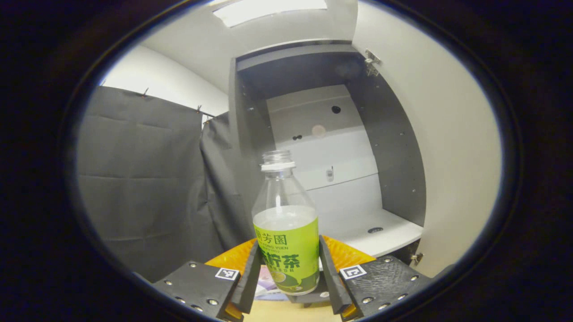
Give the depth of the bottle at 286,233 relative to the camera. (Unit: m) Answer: 0.097 m
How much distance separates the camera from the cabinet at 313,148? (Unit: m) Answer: 0.525 m
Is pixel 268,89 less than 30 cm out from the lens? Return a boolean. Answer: False
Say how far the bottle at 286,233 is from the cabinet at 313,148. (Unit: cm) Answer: 45.8 cm
